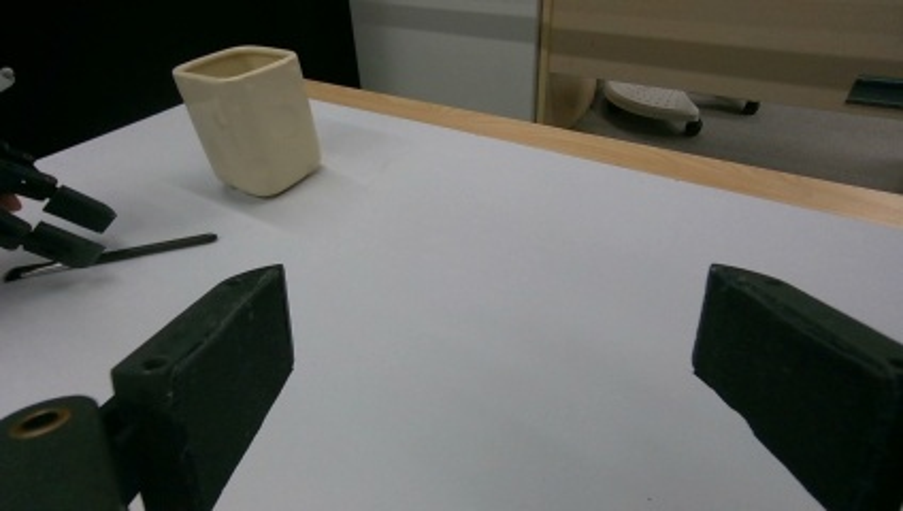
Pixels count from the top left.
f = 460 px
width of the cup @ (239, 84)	0.094m
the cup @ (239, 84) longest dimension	0.133m
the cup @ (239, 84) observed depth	0.344m
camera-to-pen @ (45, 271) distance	0.348m
